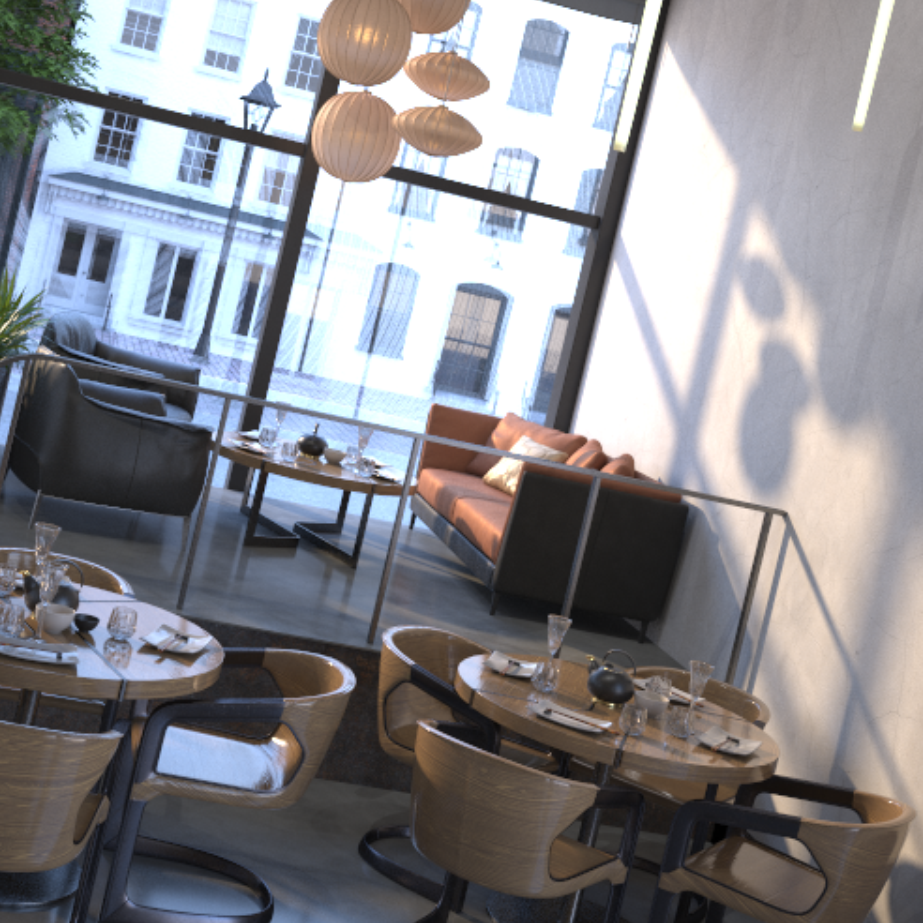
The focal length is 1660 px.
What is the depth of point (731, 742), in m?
5.327
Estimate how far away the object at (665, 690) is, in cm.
588.8
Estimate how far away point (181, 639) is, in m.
4.978
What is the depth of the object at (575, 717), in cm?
518.9
